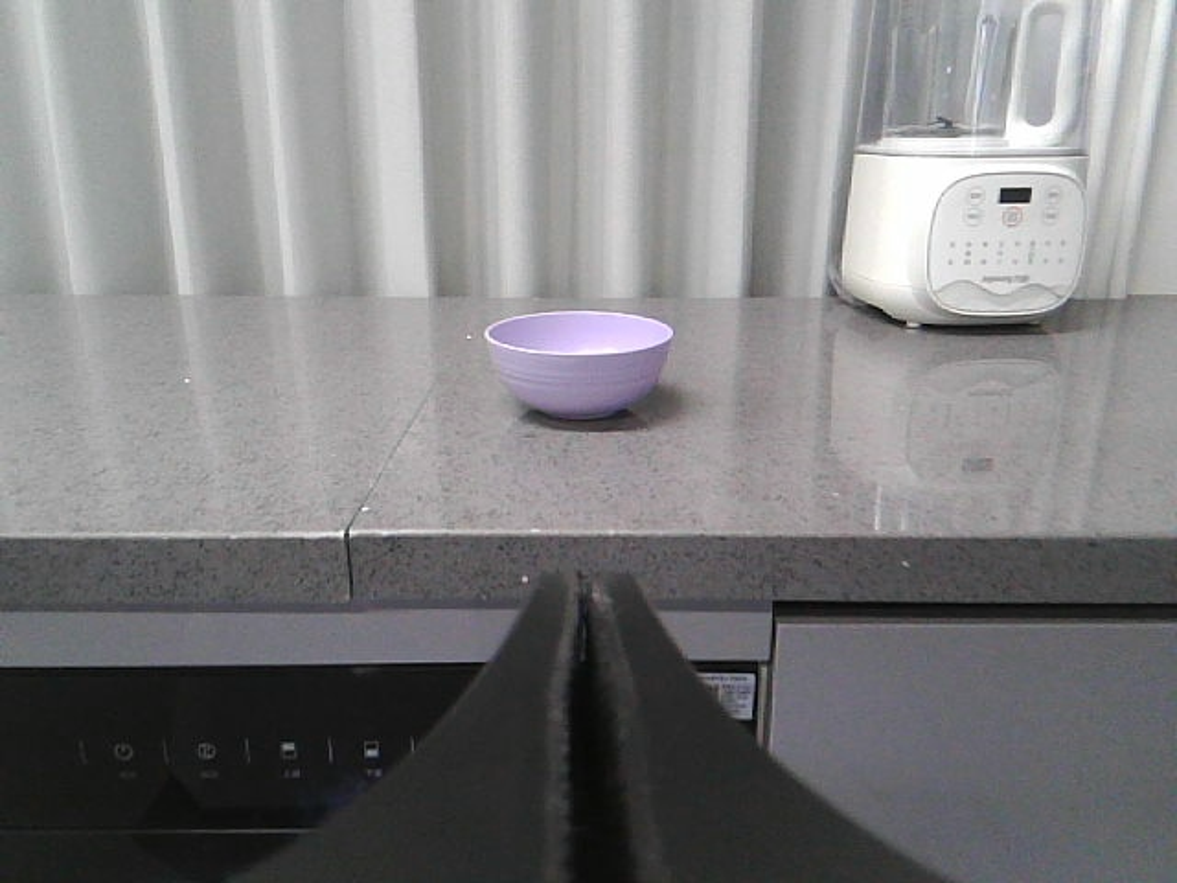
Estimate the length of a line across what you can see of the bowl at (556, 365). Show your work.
Physical size ≈ 11.2 cm
Edges: (495, 365), (662, 365)
Size in the image = 662 - 495 = 167 px
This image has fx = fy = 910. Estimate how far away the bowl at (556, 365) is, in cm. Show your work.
Depth = focal length · physical size / size in the image = 910 · 11.2 / 167 = 61.0 cm
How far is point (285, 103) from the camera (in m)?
1.010
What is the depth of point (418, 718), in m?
0.518
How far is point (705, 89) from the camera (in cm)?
102.5
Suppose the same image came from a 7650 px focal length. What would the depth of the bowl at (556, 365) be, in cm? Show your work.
Depth = focal length · physical size / size in the image = 7650 · 11.2 / 167 = 513.1 cm
